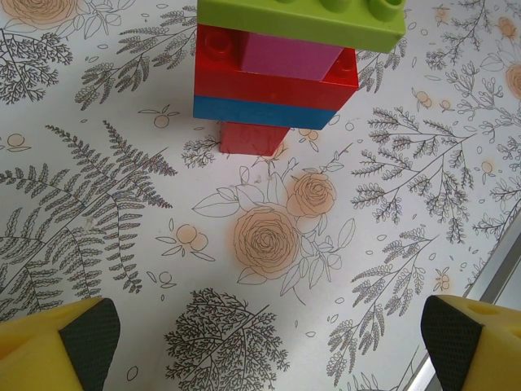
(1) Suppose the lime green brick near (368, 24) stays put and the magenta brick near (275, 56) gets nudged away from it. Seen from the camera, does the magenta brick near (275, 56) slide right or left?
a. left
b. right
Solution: a
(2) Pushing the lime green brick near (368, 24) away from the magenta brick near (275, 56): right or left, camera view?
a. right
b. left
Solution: a
